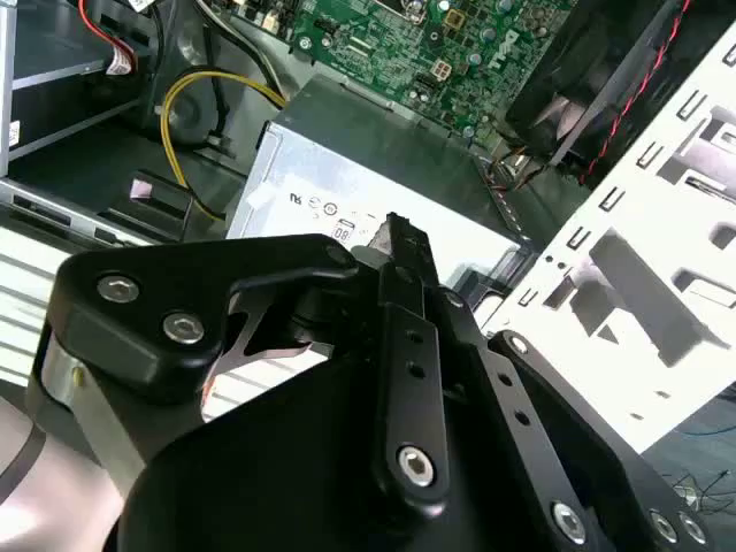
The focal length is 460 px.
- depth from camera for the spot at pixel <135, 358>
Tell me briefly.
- The spot at pixel <135, 358> sits about 7 centimeters away.
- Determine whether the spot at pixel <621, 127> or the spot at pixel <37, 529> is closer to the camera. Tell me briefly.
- That would be the spot at pixel <621, 127>.
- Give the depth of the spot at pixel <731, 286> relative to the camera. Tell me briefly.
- Close to 41 centimeters.
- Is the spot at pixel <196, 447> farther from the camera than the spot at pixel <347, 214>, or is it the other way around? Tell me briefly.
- the spot at pixel <347, 214>
